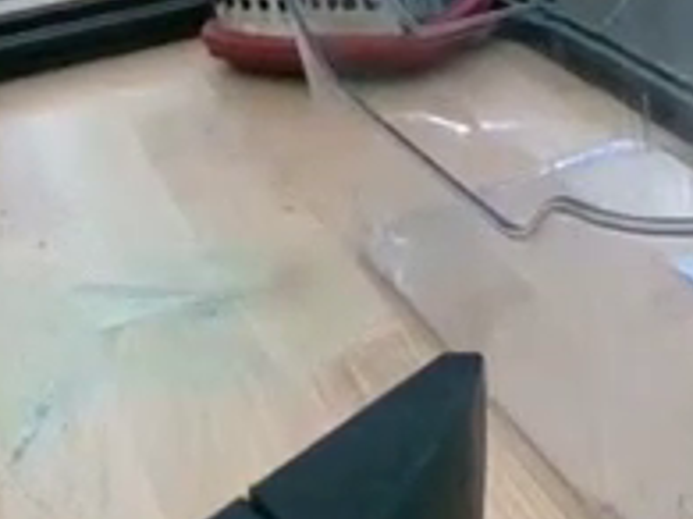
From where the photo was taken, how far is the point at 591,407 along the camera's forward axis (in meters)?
0.299

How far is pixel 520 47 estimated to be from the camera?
617 millimetres

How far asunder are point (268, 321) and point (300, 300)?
17 mm

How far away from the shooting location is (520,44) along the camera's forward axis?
0.622 m

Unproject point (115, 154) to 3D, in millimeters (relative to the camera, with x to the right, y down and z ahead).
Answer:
(-106, -51, 574)

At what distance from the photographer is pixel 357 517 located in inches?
2.90

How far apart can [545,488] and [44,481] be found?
149mm

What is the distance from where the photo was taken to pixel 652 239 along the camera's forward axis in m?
0.235

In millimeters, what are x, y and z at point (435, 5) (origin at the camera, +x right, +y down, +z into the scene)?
(47, -132, 594)

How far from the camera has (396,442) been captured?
85 millimetres

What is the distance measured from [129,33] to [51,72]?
0.049 metres

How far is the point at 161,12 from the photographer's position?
2.320 ft

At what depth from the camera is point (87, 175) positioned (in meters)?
0.558

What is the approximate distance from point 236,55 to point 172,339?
0.821 feet

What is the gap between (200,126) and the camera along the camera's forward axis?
23.23 inches

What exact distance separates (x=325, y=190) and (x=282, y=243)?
0.046 metres

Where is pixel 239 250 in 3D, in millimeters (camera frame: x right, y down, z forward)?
(-40, -4, 470)

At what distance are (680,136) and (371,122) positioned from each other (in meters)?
0.194
